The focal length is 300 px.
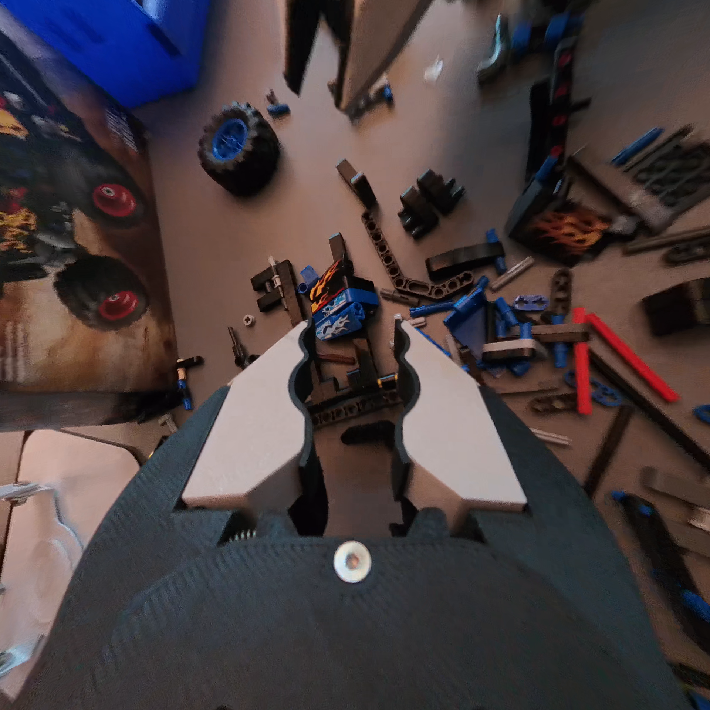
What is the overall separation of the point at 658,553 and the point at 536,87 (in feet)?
0.668

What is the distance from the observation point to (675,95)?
139 millimetres

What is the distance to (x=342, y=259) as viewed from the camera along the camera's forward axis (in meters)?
0.170

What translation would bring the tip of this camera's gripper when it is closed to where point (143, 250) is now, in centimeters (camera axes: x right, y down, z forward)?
(-16.5, -6.6, 8.1)

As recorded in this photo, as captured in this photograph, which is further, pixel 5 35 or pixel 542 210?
pixel 5 35

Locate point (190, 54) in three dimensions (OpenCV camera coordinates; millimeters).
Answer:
(-132, -242, 240)

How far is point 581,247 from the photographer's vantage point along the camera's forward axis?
5.42 inches

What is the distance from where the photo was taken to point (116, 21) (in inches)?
8.13

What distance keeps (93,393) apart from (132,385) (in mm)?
22

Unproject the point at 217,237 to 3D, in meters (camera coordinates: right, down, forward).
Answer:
(-0.107, -0.091, 0.231)

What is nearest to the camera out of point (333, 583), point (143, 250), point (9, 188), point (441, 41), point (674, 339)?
point (333, 583)

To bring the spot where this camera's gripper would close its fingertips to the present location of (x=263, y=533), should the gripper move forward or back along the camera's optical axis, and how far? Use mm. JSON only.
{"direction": "back", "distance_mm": 96}

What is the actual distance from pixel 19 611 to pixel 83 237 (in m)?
0.328

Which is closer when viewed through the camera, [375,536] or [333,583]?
[333,583]

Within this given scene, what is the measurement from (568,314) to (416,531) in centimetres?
13.7

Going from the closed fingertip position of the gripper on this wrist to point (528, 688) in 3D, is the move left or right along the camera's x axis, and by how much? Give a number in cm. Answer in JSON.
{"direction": "right", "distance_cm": 2.2}

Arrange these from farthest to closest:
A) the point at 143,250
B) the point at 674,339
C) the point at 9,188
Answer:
the point at 143,250 → the point at 9,188 → the point at 674,339

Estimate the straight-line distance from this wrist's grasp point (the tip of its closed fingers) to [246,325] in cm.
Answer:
9.5

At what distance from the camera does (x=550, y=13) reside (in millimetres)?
163

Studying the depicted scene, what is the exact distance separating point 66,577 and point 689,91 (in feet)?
1.606

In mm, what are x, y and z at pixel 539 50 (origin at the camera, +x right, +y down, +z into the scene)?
(101, -167, 163)

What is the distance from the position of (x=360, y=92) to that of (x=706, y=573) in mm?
219

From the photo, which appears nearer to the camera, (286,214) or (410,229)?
(410,229)

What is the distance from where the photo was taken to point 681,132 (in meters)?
0.134

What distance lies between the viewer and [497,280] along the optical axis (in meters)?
0.153

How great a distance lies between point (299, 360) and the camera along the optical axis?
104 mm

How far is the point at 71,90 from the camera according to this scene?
0.218 metres
